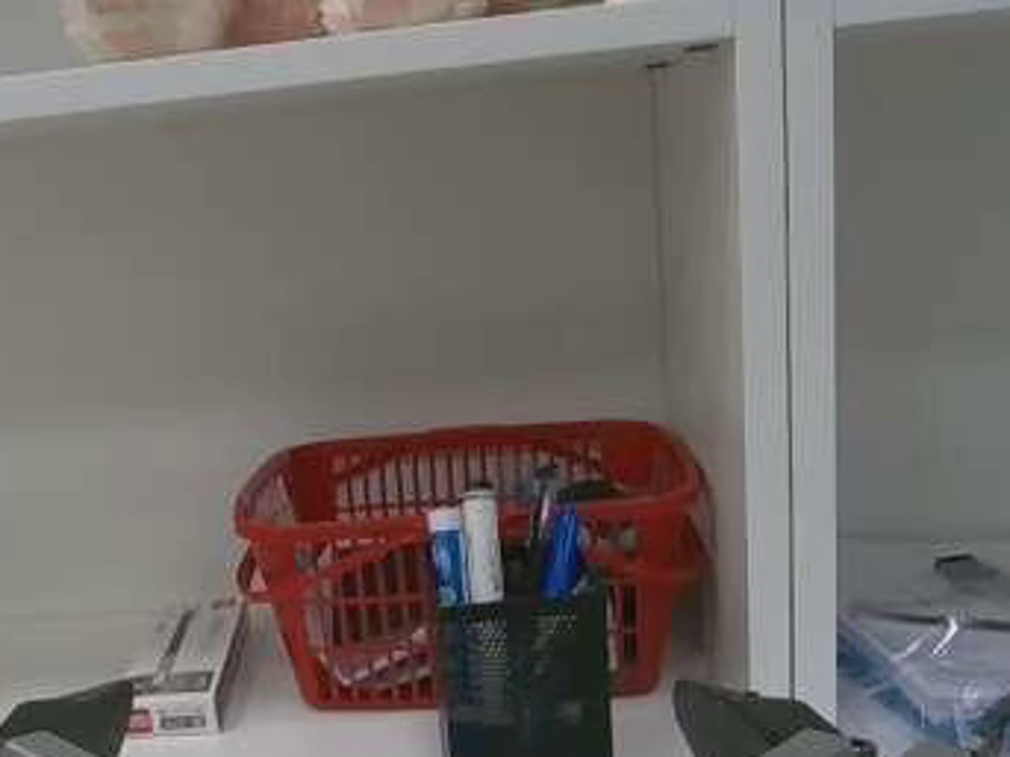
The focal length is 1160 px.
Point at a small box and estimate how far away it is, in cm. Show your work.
Position in the image: (186, 673)
Edge pixels: (137, 664), (237, 669)
Size in pixels = √((237 - 137)² + (669 - 664)²) = 100 px
True size ≈ 5.8 cm
Distance = focal length × true size / size in pixels = 1160 × 5.8 / 100 = 67.3 cm
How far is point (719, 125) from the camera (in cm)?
50.3
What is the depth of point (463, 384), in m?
0.75
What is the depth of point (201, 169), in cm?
73.2
